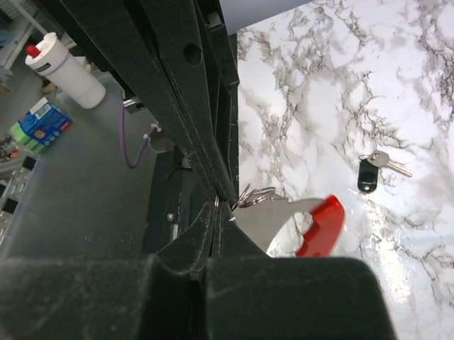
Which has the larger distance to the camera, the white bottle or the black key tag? white bottle
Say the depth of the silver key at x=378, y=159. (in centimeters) 35.4
